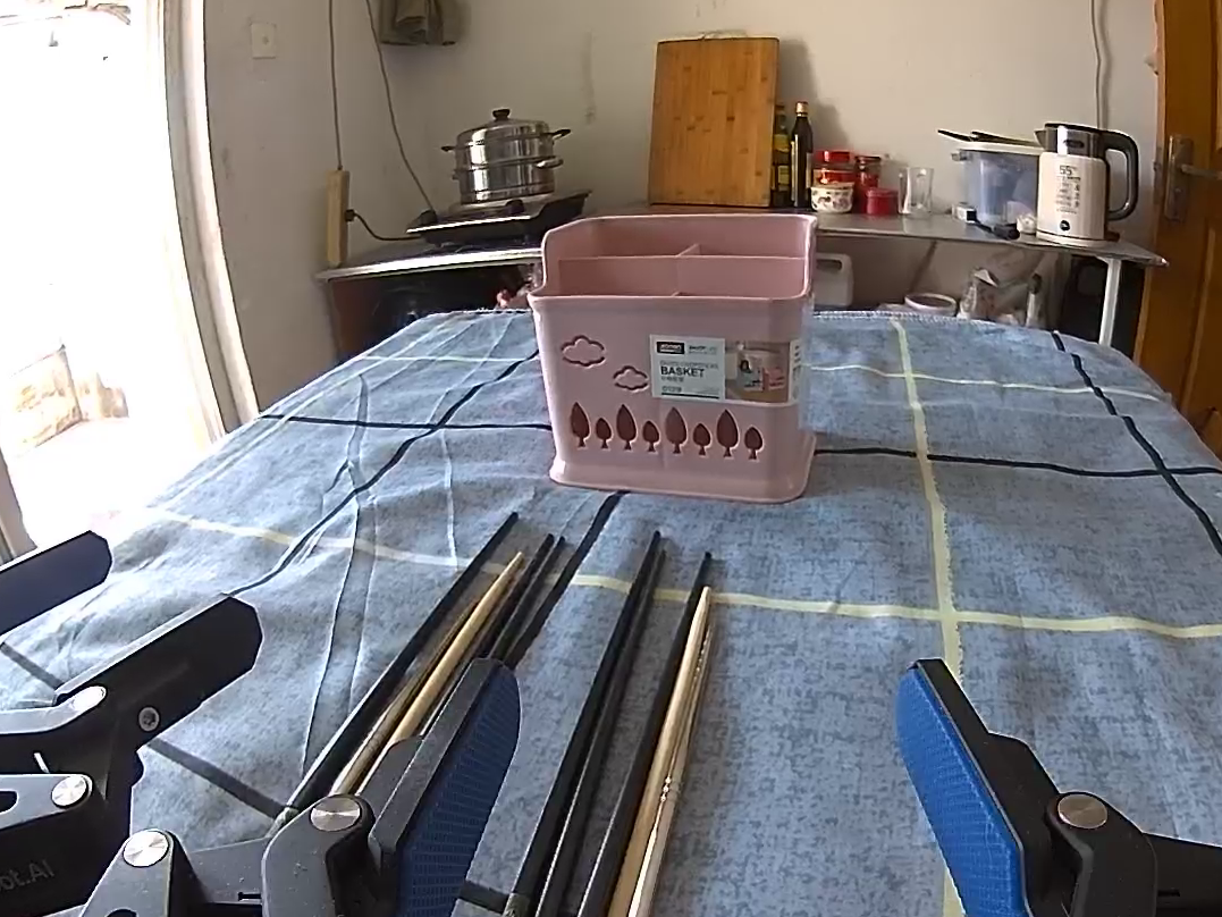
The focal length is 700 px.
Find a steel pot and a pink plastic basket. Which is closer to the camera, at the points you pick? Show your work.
Steel pot: at (508, 157), depth ≈ 140.0 cm
Pink plastic basket: at (672, 326), depth ≈ 34.2 cm
Comparison: 34.2 < 140.0
Answer: pink plastic basket
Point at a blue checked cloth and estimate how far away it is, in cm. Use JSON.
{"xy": [1012, 495], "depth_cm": 36.3}
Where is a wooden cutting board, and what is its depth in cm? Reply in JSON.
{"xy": [716, 85], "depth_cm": 149.3}
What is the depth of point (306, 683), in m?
0.252
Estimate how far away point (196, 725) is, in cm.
22.1
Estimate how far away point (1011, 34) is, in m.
1.308
